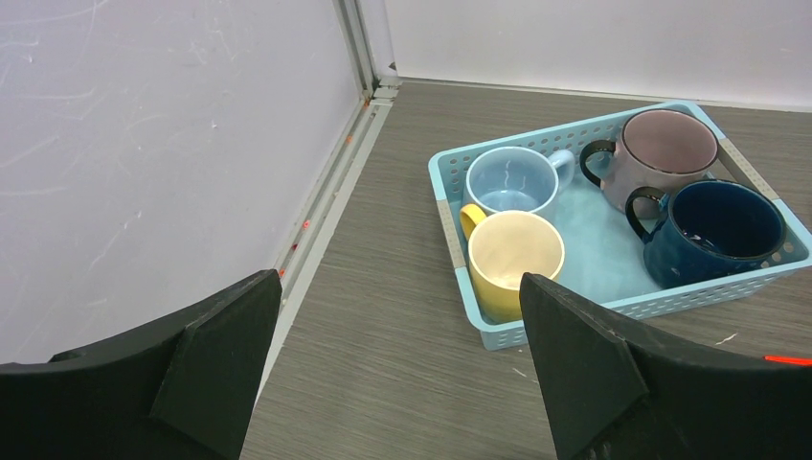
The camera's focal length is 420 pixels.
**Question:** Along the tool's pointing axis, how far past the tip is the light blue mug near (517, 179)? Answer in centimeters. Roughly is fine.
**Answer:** 25cm

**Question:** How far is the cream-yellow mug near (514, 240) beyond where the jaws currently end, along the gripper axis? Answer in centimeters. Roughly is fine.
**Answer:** 15cm

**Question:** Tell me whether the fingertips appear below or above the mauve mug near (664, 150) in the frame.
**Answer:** below

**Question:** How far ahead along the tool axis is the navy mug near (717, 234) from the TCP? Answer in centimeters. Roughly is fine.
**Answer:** 17cm

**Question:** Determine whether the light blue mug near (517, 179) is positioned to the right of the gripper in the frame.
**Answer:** yep

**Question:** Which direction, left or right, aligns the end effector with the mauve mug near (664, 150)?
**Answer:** right

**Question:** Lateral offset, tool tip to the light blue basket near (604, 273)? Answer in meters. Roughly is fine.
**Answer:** right by 0.21m

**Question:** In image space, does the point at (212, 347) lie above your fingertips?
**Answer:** nope

